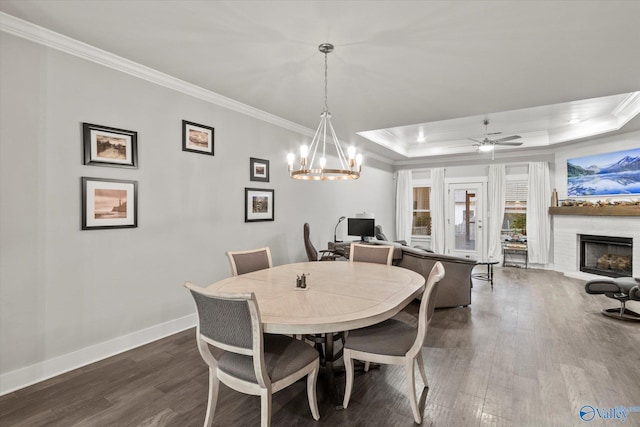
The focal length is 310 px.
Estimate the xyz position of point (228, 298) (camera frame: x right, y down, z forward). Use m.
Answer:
(-0.44, 0.41, 1.50)

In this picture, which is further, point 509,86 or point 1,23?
point 509,86

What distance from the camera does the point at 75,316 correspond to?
101 inches

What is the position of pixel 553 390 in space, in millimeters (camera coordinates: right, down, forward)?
(1665, 1262, 2240)

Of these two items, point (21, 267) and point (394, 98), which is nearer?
point (21, 267)

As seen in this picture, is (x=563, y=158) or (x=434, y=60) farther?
(x=563, y=158)

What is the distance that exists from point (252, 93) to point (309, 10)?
166cm

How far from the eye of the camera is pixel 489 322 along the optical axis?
143 inches

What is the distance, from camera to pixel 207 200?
359 centimetres

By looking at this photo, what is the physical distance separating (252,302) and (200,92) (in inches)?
112

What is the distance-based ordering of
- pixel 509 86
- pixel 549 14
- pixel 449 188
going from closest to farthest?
pixel 549 14 → pixel 509 86 → pixel 449 188

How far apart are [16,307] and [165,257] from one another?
113 centimetres

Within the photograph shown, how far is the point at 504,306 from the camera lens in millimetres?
4223

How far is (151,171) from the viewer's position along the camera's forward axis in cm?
306

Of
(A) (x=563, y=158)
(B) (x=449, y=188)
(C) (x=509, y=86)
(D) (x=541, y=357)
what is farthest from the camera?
(B) (x=449, y=188)

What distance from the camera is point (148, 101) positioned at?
9.98ft

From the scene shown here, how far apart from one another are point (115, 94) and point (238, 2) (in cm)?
153

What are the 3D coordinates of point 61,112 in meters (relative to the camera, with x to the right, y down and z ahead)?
(-2.03, -0.79, 2.47)

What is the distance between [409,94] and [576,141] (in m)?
4.49

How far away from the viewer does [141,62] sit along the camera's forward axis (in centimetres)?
286

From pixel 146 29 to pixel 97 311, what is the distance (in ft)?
7.59

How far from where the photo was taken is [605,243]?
5.71m

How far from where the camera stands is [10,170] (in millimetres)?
2236
